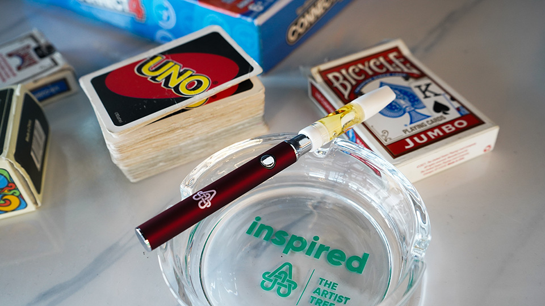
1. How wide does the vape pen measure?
approximately 0.011 meters
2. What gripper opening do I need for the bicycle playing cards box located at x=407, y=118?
approximately 0.052 meters
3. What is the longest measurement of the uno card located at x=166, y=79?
approximately 0.085 meters
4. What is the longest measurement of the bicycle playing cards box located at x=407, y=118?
approximately 0.102 meters
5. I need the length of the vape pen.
approximately 0.134 meters
